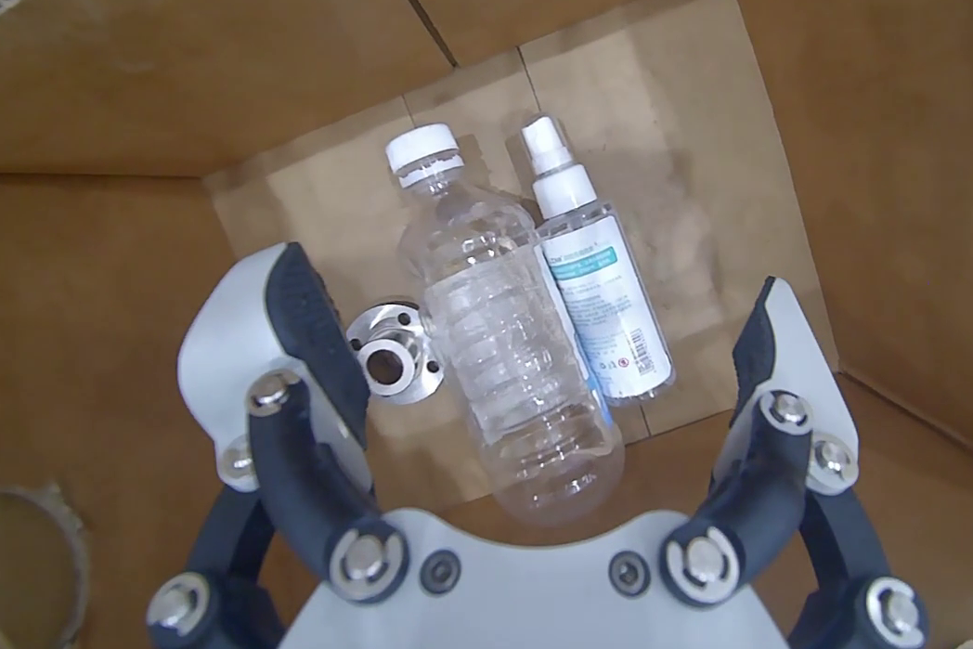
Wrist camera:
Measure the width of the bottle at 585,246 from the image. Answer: About 36 millimeters across.
